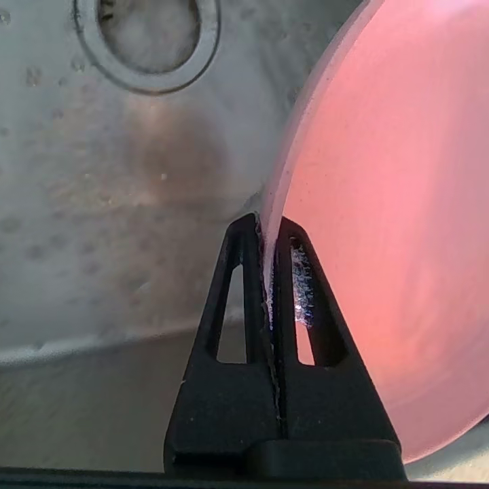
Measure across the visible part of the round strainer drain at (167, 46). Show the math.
Real size ≈ 10.3 cm
Edges: (83, 46), (216, 46)
Size in pixels = 216 − 83 = 133 px
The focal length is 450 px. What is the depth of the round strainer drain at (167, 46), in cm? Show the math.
Distance from the camera = focal length × real size ÷ size in pixels = 450 × 10.3 ÷ 133 = 34.8 cm
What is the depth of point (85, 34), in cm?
31.9
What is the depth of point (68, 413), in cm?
32.0
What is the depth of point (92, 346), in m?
0.374
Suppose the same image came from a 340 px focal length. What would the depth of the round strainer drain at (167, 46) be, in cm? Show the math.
Distance from the camera = focal length × real size ÷ size in pixels = 340 × 10.3 ÷ 133 = 26.3 cm
